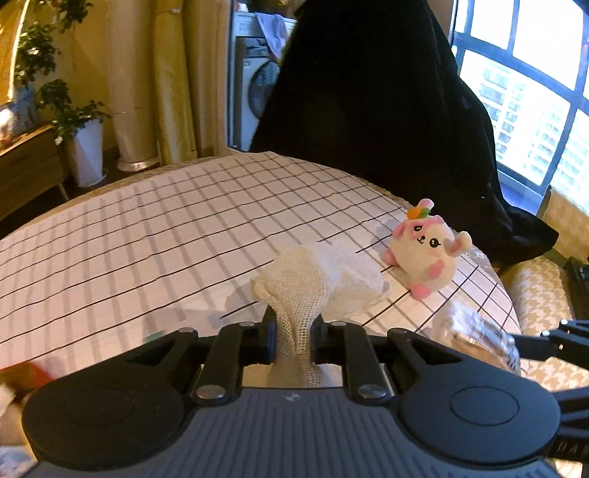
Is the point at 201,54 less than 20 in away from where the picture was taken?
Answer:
No.
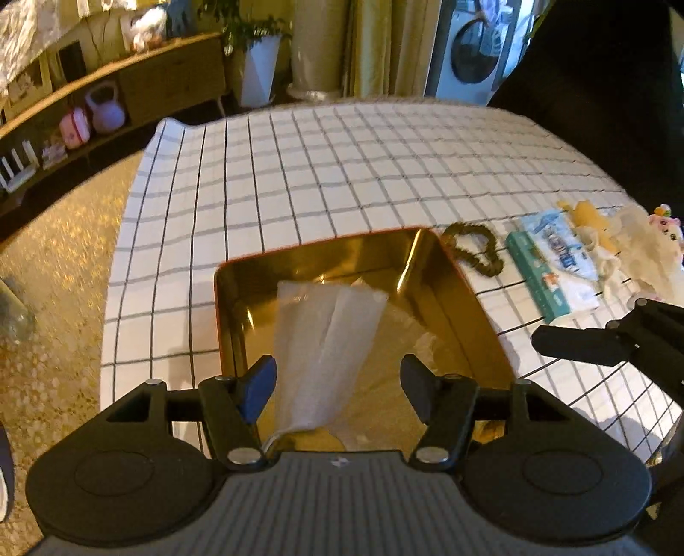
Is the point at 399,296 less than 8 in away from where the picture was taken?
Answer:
No.
